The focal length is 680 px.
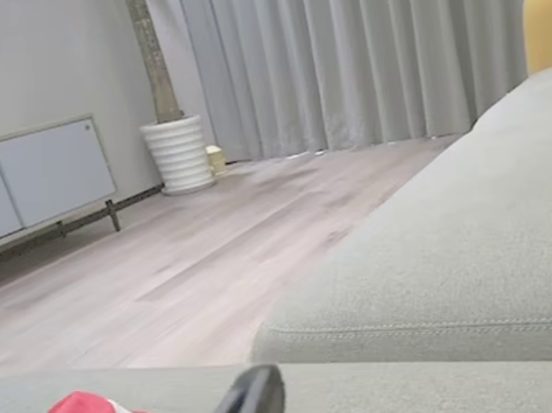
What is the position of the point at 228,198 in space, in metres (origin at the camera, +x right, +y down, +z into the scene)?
(-0.217, -0.026, 3.369)

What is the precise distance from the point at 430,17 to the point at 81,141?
6.265 feet

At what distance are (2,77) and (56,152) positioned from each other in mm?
486

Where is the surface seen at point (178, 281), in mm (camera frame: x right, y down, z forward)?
(-295, 235, 2174)

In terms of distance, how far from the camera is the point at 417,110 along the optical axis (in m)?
3.910

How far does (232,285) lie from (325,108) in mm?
2337

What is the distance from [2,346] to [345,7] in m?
2.725

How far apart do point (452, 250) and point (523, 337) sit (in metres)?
0.160

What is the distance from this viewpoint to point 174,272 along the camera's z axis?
2.285 meters

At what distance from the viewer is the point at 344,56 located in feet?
13.215

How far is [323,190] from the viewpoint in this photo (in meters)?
3.074

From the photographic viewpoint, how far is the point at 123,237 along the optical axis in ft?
10.007

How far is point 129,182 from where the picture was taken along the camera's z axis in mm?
3728

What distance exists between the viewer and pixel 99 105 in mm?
3627

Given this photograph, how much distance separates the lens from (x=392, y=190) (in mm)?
2760

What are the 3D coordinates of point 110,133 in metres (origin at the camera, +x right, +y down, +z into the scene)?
(-0.792, -0.338, 3.660)

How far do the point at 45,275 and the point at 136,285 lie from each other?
21.86 inches

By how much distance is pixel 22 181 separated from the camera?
2788 millimetres
